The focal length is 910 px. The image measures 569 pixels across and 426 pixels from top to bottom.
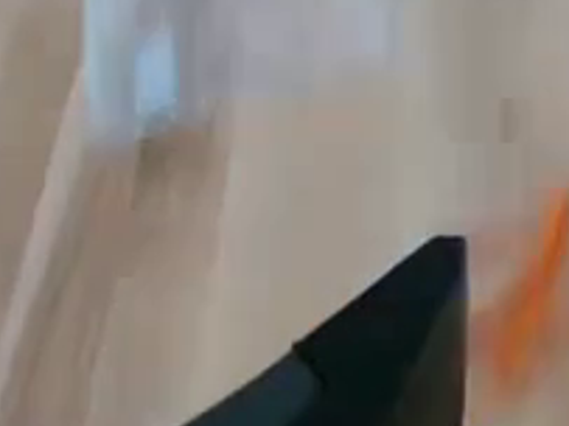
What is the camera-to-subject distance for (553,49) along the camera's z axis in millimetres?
415

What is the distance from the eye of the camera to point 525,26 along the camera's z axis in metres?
0.427

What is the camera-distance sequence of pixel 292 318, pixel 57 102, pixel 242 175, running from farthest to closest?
pixel 57 102
pixel 242 175
pixel 292 318

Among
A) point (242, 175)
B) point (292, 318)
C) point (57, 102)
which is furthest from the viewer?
point (57, 102)

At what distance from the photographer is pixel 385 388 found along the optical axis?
72 mm

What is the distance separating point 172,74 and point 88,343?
14.2cm

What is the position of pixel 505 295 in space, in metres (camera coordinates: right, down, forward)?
(0.088, 0.033, 0.358)

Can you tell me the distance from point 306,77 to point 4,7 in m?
0.190

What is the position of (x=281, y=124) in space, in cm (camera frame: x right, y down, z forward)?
(0.0, -4.2, 43.8)

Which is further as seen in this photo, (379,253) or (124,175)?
(124,175)

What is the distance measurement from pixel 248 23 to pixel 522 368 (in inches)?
9.24

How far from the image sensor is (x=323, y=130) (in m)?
0.428

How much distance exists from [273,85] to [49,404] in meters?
0.169

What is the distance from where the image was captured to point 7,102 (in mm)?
494

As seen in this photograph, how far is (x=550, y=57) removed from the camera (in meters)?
0.414

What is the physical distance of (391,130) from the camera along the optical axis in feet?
1.370

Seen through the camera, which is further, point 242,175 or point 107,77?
point 107,77

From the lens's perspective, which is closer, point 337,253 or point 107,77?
point 337,253

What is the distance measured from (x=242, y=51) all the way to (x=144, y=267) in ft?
0.401

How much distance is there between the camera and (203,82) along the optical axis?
46.5 centimetres

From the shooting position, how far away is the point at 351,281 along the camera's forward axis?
1.259 ft

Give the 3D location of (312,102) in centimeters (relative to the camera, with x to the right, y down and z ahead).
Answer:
(1.4, -5.3, 44.0)

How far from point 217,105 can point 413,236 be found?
0.416ft
